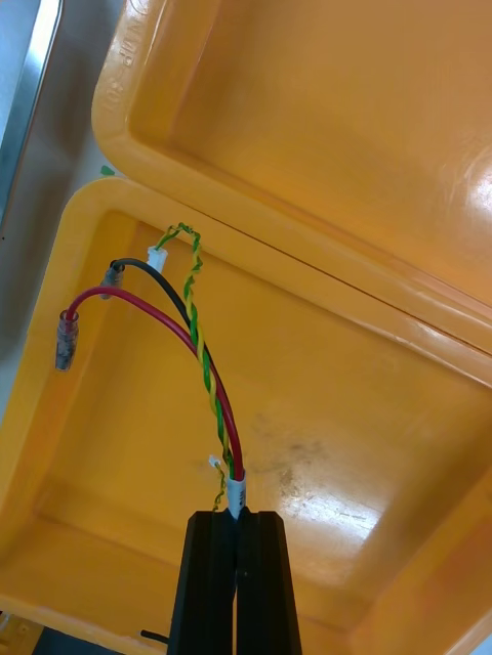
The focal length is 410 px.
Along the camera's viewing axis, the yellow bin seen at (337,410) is 284 mm out.
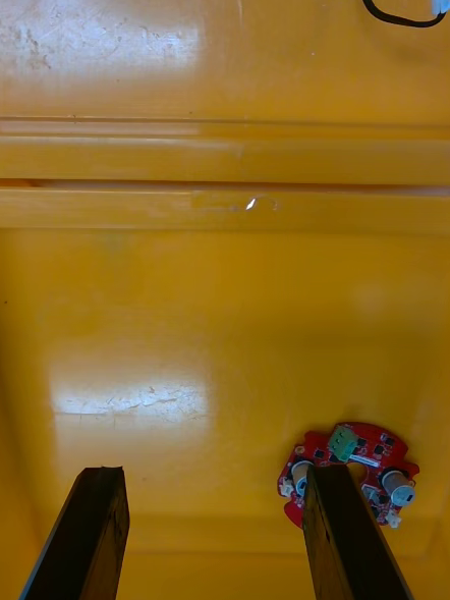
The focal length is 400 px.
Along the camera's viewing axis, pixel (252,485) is 283 mm out.
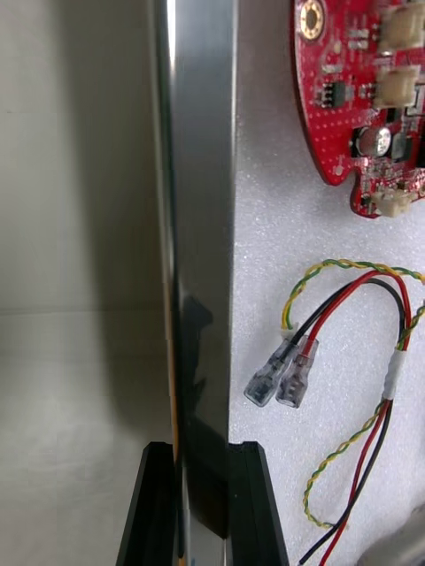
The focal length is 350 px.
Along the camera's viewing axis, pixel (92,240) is 97 mm out.
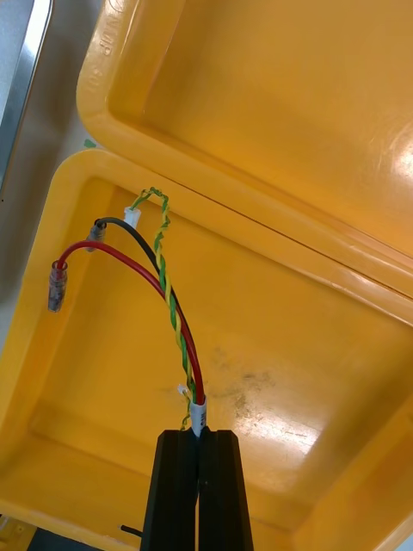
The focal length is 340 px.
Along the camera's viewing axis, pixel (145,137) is 174 mm out.
